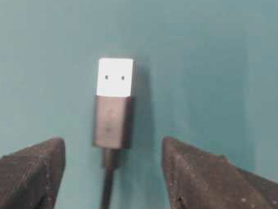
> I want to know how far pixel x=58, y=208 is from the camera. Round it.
19 centimetres
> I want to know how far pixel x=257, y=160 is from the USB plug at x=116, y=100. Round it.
6 centimetres
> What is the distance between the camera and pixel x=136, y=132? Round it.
19 centimetres
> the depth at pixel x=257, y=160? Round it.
19 centimetres
